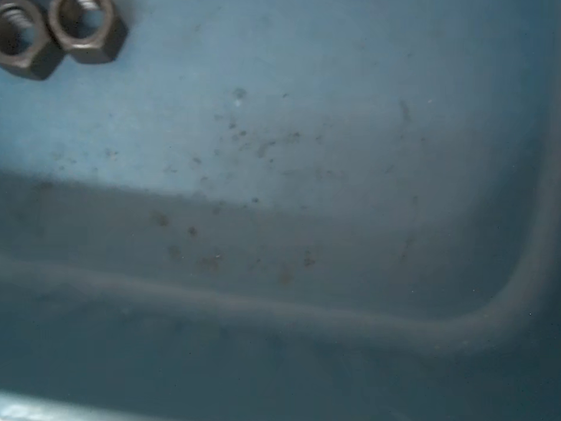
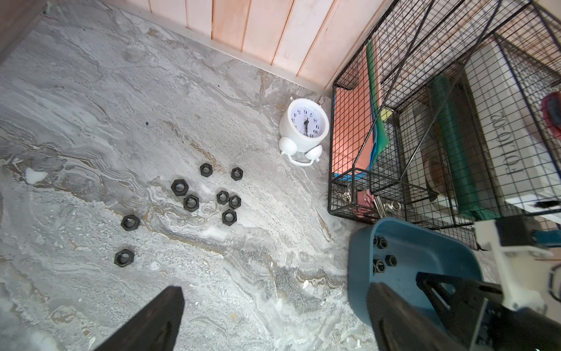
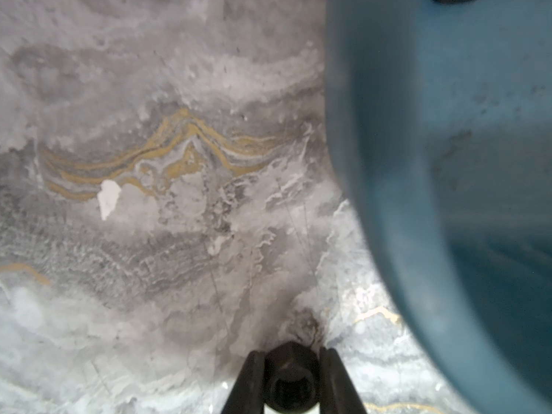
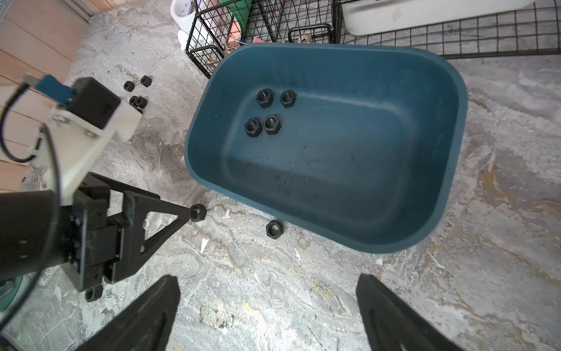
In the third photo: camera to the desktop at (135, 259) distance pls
~3.5 inches
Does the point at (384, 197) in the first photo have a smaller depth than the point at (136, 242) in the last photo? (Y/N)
Y
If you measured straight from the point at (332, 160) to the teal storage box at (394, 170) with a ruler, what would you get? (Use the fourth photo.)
~2.5 inches
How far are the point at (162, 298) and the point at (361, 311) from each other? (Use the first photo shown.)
~2.8 inches
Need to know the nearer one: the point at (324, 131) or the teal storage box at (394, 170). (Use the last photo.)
The teal storage box at (394, 170)
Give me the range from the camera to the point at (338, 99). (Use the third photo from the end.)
~16.6 inches
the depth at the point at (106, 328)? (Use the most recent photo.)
~2.5 inches
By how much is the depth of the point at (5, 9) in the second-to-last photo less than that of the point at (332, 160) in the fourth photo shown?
6.1 inches
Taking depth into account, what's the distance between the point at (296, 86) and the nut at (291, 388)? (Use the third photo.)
~4.0 inches
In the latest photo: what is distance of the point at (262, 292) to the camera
~8.8 inches
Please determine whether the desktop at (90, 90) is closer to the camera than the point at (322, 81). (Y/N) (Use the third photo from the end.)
Y
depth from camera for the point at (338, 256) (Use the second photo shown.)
~13.2 inches
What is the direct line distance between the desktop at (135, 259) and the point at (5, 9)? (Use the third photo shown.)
~3.0 inches
